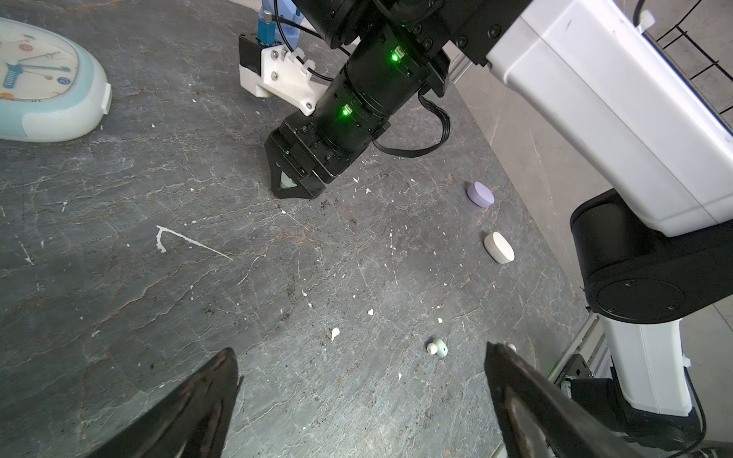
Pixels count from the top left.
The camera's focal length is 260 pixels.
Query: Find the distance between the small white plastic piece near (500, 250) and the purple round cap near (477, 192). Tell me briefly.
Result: 11.7 cm or so.
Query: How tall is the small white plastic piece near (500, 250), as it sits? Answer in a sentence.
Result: It's 2.5 cm tall.
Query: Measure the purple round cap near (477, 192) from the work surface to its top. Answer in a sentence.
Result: It's 2.5 cm tall.
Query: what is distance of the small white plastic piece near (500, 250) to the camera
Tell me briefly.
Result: Roughly 47.6 cm.
